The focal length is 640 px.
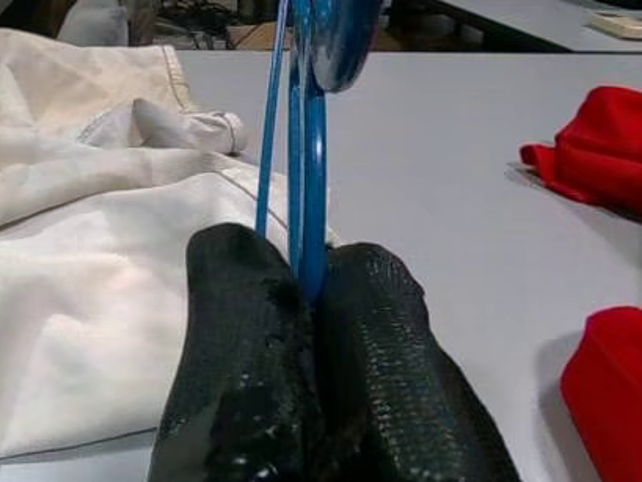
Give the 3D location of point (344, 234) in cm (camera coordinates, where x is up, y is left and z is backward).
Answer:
(0.4, -1.3, -37.2)

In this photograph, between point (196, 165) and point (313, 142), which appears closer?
point (313, 142)

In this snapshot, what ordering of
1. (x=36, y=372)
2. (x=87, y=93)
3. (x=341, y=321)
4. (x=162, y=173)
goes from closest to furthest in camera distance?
(x=341, y=321) → (x=36, y=372) → (x=162, y=173) → (x=87, y=93)

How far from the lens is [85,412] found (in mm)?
224

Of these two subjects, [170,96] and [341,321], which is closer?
[341,321]

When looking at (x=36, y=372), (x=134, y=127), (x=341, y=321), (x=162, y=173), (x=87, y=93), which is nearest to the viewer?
(x=341, y=321)

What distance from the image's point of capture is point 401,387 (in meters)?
0.065

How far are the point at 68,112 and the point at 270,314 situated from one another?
1.446 ft

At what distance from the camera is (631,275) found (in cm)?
36.4

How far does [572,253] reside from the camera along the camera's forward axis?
37.9 cm

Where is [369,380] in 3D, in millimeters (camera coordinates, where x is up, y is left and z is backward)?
(-14, -5, -66)

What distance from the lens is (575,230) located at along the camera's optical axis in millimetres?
405

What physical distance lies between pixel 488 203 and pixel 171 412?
38.4cm

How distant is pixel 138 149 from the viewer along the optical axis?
340mm

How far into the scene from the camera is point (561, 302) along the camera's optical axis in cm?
33.4

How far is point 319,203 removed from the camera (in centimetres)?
8.5

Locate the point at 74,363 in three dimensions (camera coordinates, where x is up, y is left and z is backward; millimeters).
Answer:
(-47, 94, -236)

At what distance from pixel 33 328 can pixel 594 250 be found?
30.7cm

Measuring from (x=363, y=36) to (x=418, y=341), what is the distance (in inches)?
1.29

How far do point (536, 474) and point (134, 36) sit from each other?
4.089 ft

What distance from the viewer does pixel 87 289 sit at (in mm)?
264

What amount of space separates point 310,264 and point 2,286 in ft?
0.656

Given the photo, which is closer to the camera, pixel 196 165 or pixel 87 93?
pixel 196 165
